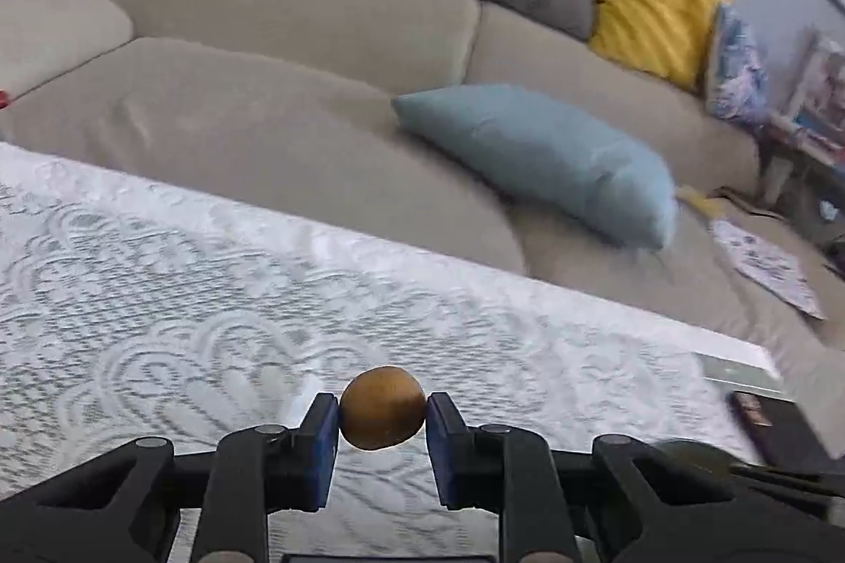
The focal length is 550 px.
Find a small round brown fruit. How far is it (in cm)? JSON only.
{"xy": [383, 403], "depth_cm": 15.4}
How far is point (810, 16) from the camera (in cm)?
126.3
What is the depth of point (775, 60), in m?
1.360
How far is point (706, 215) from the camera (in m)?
1.074
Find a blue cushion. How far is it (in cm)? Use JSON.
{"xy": [529, 143], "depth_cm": 73.9}
